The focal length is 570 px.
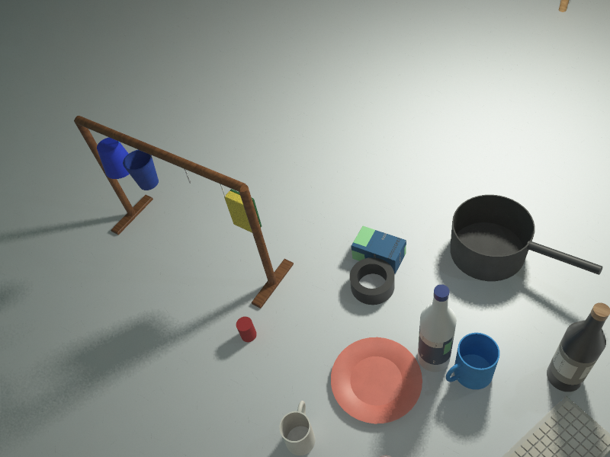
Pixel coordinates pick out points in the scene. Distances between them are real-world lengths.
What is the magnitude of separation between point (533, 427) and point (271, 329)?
0.647 metres

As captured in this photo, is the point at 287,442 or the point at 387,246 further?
the point at 387,246

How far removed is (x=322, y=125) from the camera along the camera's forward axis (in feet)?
6.281

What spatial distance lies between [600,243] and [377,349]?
663 mm

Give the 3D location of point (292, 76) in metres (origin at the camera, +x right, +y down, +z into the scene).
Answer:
(-0.046, -0.561, 2.098)

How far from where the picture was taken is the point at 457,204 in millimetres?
1636

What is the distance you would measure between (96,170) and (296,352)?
98.7 centimetres

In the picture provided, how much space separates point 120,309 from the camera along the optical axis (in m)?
1.557

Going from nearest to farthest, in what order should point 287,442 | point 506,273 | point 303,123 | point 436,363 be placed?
point 287,442, point 436,363, point 506,273, point 303,123

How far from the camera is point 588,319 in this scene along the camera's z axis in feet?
3.574

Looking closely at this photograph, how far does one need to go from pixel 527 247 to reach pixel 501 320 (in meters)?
0.190

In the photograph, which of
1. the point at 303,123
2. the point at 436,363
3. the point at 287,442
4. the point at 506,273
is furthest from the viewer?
the point at 303,123

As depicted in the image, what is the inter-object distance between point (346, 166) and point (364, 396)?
29.39 inches

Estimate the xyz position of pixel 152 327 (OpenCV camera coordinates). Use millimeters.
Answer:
(-406, 262, 1510)

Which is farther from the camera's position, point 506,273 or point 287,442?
point 506,273

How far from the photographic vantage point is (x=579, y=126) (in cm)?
176.3

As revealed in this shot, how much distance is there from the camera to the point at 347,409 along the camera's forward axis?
1294 mm

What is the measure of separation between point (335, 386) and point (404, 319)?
9.82 inches

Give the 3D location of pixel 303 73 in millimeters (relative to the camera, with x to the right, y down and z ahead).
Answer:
(-7, -573, 2102)

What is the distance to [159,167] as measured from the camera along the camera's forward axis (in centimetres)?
188.5

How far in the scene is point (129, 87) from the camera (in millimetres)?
2184

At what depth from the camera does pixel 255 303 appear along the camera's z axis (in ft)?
4.926

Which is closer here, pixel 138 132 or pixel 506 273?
pixel 506 273
